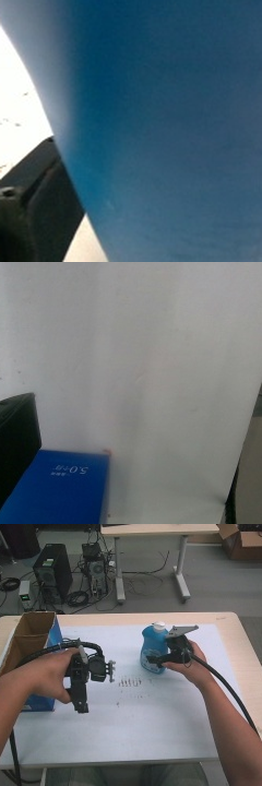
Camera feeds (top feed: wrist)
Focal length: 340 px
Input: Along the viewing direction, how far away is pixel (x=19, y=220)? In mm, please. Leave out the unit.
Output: 71
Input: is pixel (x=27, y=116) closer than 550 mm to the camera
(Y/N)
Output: Y
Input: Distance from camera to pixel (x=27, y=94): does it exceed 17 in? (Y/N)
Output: N
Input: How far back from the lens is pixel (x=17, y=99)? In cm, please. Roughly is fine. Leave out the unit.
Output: 23
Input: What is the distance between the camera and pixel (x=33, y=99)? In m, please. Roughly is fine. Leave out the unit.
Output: 0.23
